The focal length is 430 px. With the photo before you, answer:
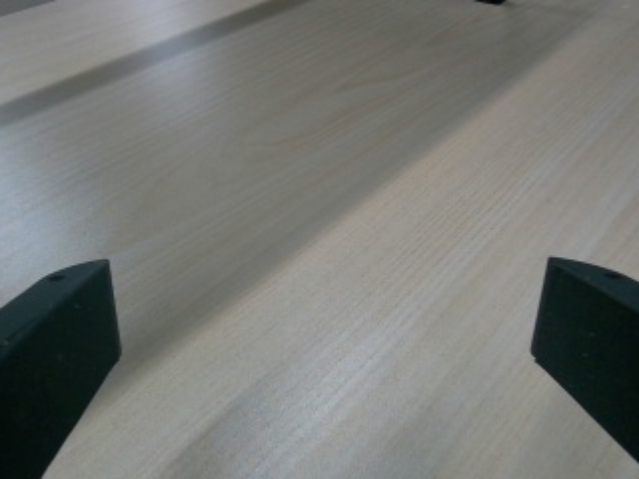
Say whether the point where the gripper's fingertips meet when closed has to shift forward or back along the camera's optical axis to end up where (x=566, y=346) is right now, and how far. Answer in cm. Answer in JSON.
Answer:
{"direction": "back", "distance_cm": 2.9}

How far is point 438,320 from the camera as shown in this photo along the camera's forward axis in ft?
0.57

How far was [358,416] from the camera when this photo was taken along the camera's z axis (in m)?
0.15

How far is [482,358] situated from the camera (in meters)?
0.16

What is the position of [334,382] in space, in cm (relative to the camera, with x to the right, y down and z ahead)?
(0.5, 5.1, 15.5)

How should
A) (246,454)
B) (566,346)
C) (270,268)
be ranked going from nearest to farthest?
(566,346), (246,454), (270,268)

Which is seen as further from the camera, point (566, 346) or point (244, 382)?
point (244, 382)

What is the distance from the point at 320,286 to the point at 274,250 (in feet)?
0.10

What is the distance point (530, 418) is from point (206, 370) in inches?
4.43

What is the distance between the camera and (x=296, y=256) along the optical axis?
0.647 ft

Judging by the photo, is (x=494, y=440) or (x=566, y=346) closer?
(x=566, y=346)

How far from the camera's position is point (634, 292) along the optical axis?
0.08 metres

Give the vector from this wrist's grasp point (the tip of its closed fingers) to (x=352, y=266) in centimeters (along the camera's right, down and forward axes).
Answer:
(1.2, 0.5, 8.1)

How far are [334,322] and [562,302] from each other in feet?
0.32

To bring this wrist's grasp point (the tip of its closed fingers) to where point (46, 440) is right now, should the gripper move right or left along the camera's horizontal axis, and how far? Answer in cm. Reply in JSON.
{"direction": "left", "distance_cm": 4.6}

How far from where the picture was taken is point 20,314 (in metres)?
0.07

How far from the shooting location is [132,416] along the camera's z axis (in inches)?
5.66

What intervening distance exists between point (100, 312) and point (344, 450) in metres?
0.09

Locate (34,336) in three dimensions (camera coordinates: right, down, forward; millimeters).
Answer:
(-44, 15, 64)

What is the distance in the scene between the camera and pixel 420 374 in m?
0.16

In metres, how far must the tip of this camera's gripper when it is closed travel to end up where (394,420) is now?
0.07

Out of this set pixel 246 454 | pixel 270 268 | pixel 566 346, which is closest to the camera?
pixel 566 346

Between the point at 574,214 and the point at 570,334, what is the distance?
0.488 ft

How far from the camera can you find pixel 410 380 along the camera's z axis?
0.16 m

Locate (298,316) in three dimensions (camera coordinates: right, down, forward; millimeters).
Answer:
(-9, 31, 175)

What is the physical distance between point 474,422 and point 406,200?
4.38 inches

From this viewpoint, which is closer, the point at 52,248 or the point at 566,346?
the point at 566,346
